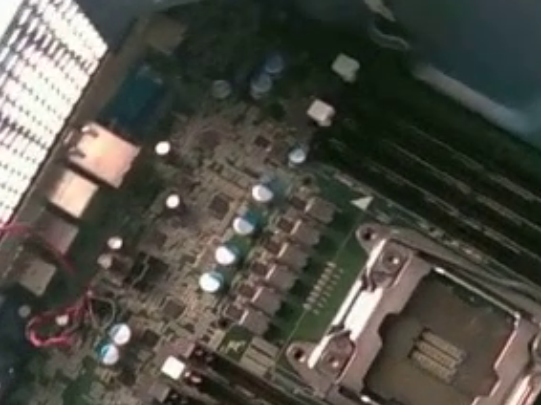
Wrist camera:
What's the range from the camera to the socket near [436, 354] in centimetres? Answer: The depth of the socket near [436, 354] is 29.9 cm.
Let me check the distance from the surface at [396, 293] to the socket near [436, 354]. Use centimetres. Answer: The distance separating the surface at [396, 293] and the socket near [436, 354] is roughly 3.0 cm.
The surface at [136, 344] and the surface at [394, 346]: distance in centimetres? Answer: The Euclidean distance from the surface at [136, 344] to the surface at [394, 346] measures 10.6 cm.
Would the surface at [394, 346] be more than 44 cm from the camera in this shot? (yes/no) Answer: no
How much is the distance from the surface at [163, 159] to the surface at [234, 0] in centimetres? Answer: distance from the surface at [163, 159] to the surface at [234, 0] is roughly 7.4 cm
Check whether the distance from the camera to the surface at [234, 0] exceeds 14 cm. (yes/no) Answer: yes
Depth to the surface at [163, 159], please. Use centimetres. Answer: From where the picture was taken, the surface at [163, 159] is about 31.4 cm away.
